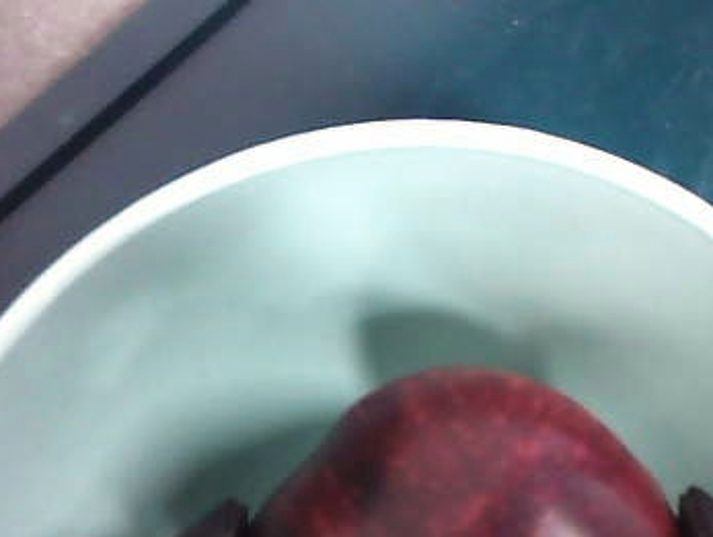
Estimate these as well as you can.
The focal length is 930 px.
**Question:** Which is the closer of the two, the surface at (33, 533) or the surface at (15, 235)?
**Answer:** surface at (33, 533)

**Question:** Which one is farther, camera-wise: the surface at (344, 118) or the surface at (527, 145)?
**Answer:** surface at (344, 118)

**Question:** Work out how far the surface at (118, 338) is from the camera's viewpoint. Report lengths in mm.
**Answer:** 129

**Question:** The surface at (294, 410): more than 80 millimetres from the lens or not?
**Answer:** Yes.

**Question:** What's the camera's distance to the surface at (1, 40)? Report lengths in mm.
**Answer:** 183

